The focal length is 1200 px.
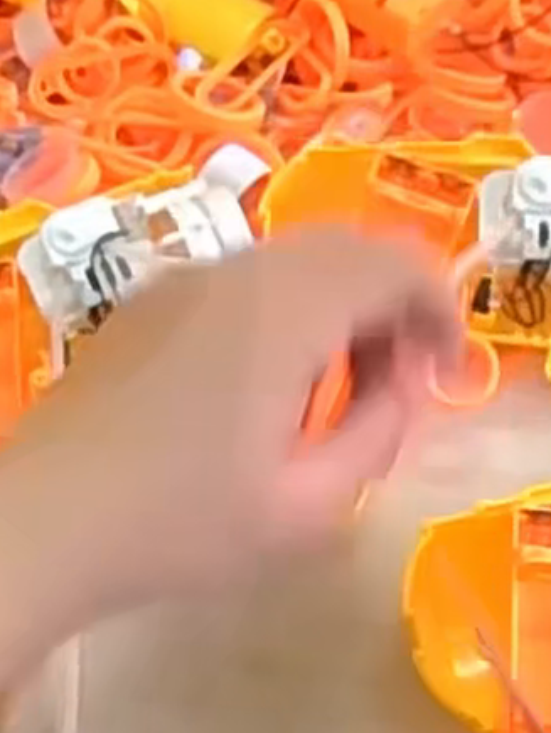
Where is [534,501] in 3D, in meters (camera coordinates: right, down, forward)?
(0.072, 0.038, 0.334)

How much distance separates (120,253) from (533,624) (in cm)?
16.2

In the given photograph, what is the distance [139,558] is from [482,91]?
0.235 meters

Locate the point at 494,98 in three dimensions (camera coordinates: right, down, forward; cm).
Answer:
(7.5, -9.2, 42.0)

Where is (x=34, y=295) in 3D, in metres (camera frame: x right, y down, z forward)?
(-0.074, -0.022, 0.368)

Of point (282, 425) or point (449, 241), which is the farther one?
point (449, 241)

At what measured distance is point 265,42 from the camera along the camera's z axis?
0.437 metres

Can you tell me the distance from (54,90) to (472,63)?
14.9 centimetres

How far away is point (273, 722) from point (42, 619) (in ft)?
0.335

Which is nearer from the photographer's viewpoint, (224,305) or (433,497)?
(224,305)

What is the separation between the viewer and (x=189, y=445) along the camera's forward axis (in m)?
0.256

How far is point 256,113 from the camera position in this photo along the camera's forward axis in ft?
1.384

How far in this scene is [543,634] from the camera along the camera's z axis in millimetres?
319

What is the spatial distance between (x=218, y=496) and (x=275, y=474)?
1.3 centimetres

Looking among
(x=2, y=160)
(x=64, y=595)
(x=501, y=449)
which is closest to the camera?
(x=64, y=595)

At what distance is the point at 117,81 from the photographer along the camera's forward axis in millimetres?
440

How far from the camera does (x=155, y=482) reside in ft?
0.839

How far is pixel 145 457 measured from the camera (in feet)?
0.838

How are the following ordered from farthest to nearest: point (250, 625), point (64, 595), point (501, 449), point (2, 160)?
point (2, 160) > point (501, 449) > point (250, 625) > point (64, 595)

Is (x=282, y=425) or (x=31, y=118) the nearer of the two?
(x=282, y=425)

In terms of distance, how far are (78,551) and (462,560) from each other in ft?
0.381

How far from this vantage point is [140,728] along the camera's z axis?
0.329 metres

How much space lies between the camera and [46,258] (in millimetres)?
367
